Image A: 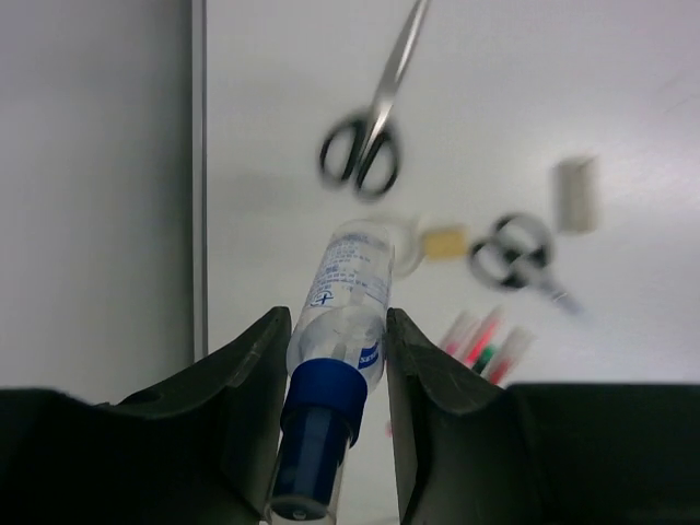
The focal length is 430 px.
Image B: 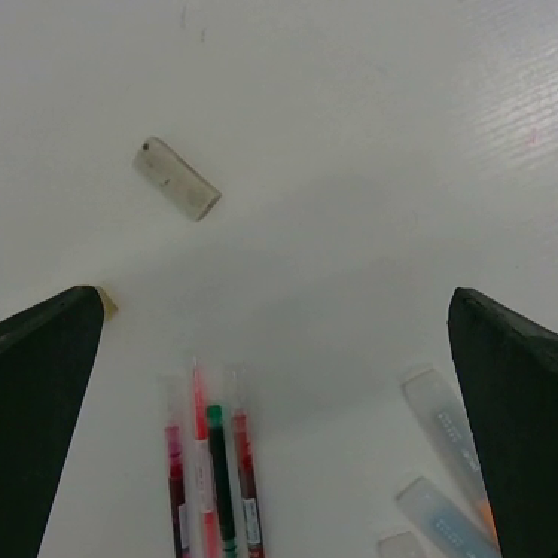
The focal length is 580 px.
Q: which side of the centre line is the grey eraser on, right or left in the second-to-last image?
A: Right.
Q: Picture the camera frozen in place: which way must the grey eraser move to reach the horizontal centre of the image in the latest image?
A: Right.
